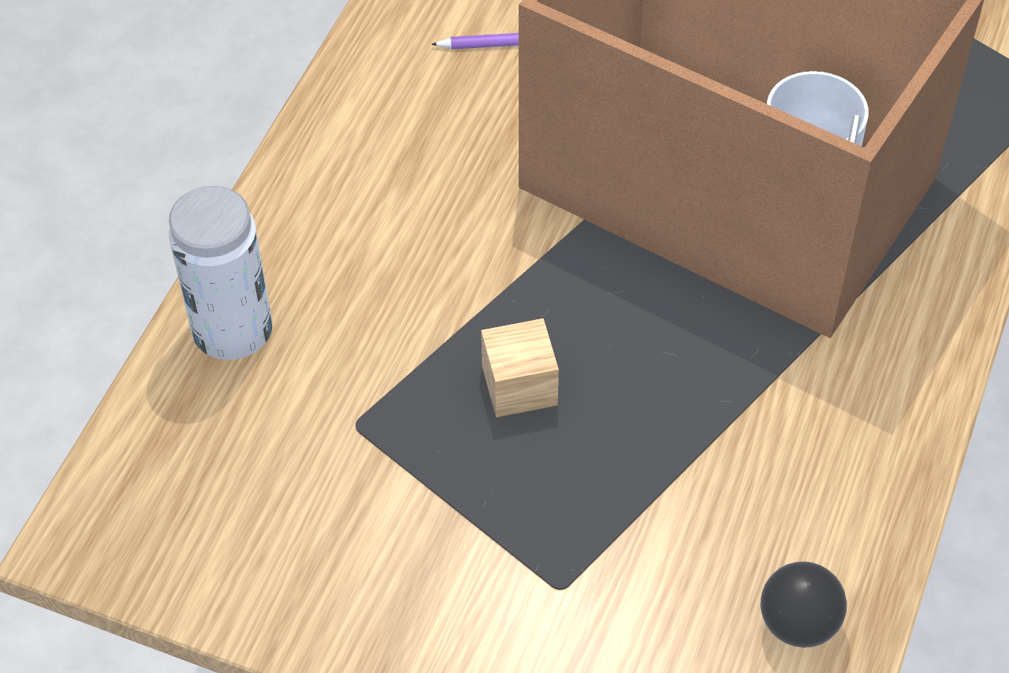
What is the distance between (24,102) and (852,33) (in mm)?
1463

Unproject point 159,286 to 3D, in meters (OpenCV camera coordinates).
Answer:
(-0.447, -0.065, 2.498)

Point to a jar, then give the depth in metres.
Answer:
(220, 272), 1.461 metres

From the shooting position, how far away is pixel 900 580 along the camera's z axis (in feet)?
4.731

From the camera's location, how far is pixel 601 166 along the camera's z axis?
1.574m

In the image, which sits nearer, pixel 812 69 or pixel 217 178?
pixel 812 69

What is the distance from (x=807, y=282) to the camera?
153.2cm

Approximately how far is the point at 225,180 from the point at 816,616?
1433mm

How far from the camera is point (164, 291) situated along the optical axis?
2494 millimetres

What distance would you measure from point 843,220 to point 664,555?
28.7cm

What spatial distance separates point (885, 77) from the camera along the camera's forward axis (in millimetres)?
1596

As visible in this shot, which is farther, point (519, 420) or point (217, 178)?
point (217, 178)

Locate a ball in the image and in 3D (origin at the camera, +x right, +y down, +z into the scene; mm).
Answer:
(803, 604), at (212, 190, 1366)

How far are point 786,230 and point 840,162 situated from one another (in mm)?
106

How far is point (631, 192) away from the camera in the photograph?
5.173 ft

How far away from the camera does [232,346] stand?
1.540 m

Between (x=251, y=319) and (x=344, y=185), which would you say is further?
(x=344, y=185)

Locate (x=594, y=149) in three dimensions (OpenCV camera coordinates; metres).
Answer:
(0.073, -0.152, 1.562)

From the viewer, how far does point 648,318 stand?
158.1cm
